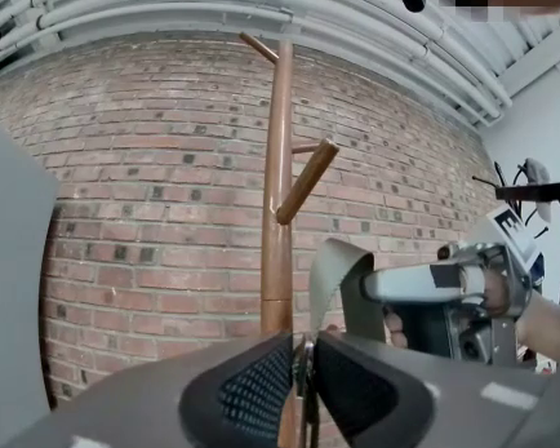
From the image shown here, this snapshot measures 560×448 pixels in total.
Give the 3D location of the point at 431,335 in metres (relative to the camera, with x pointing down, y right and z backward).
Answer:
(0.094, 0.127, -0.119)

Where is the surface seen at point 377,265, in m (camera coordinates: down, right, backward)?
(0.133, 0.316, -0.573)

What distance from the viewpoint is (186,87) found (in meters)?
0.650

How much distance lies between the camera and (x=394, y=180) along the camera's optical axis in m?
0.710

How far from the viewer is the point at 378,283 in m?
0.125

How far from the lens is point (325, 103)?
0.766 m

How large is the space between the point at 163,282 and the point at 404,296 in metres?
0.518

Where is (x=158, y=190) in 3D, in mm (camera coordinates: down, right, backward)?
(-98, -346, -515)

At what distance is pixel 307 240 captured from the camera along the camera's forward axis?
552mm

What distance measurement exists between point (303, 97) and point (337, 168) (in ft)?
1.209

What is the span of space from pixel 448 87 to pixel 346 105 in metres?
1.090

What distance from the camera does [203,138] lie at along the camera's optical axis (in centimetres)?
59.3

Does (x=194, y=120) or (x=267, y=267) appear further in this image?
(x=194, y=120)

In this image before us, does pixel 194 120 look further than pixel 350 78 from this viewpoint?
No

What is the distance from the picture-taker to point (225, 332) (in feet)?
1.445

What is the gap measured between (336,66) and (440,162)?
0.806 metres

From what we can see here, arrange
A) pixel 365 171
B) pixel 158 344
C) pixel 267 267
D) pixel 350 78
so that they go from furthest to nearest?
pixel 350 78 > pixel 365 171 > pixel 158 344 > pixel 267 267

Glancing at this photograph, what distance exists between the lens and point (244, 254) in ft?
1.668

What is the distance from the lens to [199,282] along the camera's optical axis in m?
0.466

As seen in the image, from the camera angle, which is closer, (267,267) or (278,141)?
(267,267)

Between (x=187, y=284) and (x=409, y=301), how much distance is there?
485 mm

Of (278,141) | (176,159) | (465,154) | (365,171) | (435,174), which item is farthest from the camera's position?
(465,154)

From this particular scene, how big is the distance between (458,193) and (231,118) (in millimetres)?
1194
